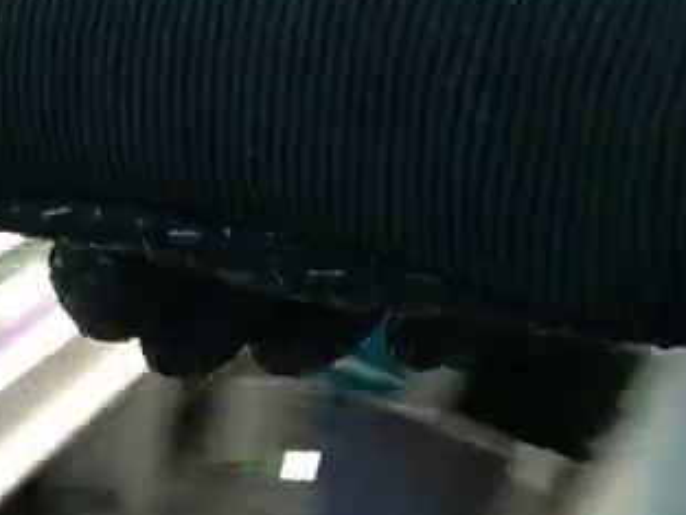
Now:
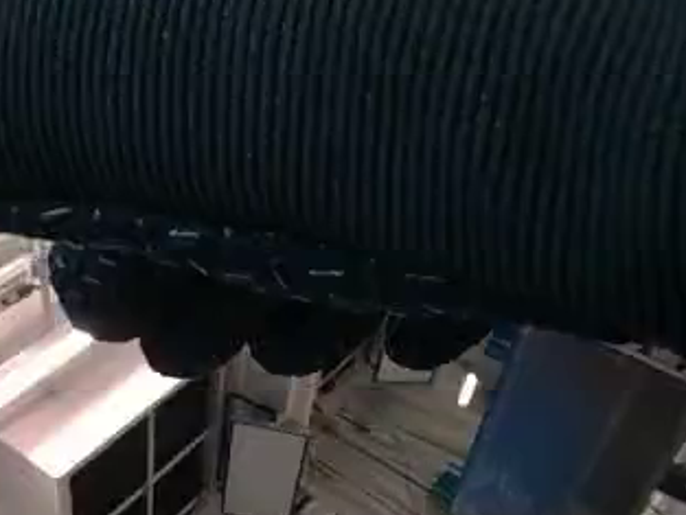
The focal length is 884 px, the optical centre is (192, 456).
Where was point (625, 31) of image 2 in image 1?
on the gripper
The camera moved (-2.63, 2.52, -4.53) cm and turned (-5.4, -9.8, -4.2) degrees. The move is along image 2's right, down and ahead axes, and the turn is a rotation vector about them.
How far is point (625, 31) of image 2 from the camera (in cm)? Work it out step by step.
In image 1: it moves with the camera, so can't triangulate
Depth by eye ≈ 5.5 cm
